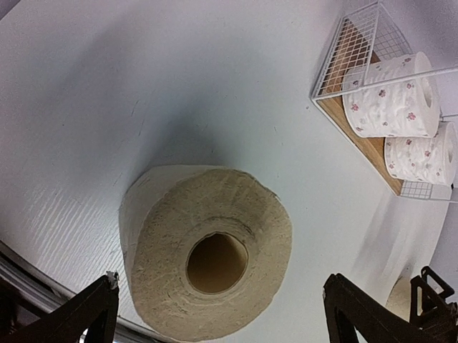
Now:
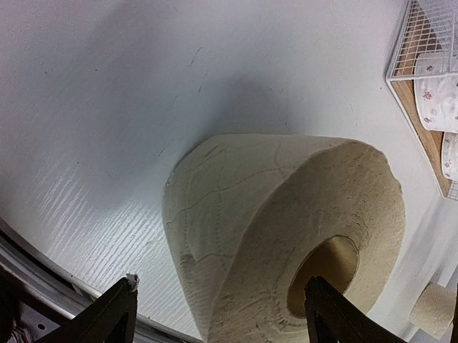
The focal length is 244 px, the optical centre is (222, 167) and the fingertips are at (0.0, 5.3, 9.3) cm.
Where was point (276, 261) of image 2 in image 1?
[169, 248]
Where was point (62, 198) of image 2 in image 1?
[46, 221]
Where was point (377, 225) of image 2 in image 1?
[258, 225]
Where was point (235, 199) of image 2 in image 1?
[142, 211]
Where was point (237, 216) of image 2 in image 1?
[139, 221]
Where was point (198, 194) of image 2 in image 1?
[131, 210]
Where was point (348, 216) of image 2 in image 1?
[224, 219]
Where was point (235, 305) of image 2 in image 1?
[147, 277]
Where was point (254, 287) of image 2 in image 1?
[158, 265]
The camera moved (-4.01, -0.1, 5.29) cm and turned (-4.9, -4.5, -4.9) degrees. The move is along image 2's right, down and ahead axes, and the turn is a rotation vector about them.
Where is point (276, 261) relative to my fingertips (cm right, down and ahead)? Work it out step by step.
Match in image 1: (169, 248)
Lens distortion: too large to triangulate
Depth by eye ≈ 7.7 cm
Right of the camera ≈ 1.8 cm
Down from the camera ≈ 3.2 cm
Offset = (right, down, depth) - fingertips = (1.8, 3.2, 7.7) - (0.0, 5.3, 9.3) = (1.8, -2.1, -1.6) cm
Between the fingers? no
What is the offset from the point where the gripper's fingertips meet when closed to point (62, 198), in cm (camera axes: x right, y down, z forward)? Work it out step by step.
Match in image 1: (46, 221)
Lens distortion: too large to triangulate
Depth by eye ≈ 14.6 cm
Right of the camera ≈ -11.3 cm
Down from the camera ≈ 2.2 cm
Offset = (right, down, depth) - fingertips = (-11.3, 2.2, 14.6) - (0.0, 5.3, 9.3) = (-11.3, -3.1, 5.3) cm
Between the fingers? no
